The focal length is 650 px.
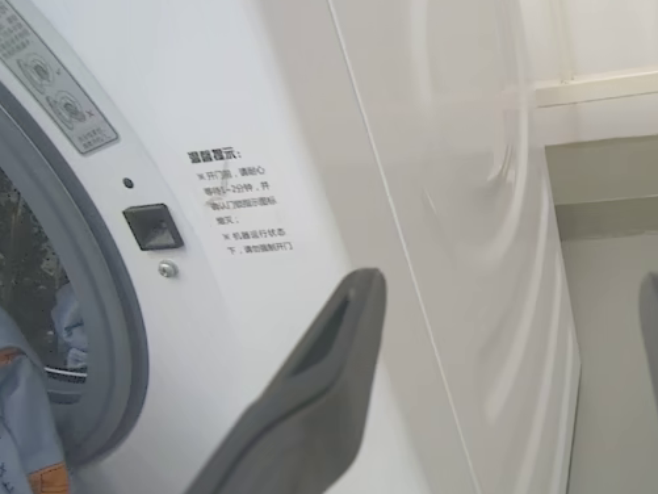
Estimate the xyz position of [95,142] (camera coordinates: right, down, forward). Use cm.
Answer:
(-9.7, -4.5, 31.0)

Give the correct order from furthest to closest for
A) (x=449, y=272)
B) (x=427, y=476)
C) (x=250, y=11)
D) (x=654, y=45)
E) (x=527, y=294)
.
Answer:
(x=654, y=45) → (x=527, y=294) → (x=449, y=272) → (x=427, y=476) → (x=250, y=11)

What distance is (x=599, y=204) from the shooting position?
1.024 m

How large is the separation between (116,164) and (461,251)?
19.2 cm

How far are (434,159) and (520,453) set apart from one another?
0.260 metres

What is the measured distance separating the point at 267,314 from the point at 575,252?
0.880 m

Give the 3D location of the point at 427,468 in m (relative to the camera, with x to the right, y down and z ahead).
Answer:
(0.049, 0.112, 0.322)

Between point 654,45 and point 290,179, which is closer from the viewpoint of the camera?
point 290,179

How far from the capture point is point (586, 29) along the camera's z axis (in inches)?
41.32

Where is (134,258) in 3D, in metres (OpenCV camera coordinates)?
(-0.089, 0.006, 0.338)

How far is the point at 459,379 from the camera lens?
1.213ft

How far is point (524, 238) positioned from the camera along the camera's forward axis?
21.79 inches

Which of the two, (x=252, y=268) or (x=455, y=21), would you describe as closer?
(x=252, y=268)

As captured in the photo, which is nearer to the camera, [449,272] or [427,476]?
[427,476]

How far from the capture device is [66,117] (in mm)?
309

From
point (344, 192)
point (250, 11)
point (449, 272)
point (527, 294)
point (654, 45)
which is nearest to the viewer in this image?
point (250, 11)

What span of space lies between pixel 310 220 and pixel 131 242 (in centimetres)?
11.0

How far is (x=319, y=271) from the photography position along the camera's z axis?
10.66 inches

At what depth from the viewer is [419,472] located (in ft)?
1.034

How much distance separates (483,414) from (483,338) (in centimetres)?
4.9

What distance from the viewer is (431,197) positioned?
0.350m

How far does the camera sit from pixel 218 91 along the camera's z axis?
0.805ft

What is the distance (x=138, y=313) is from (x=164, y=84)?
0.146 meters
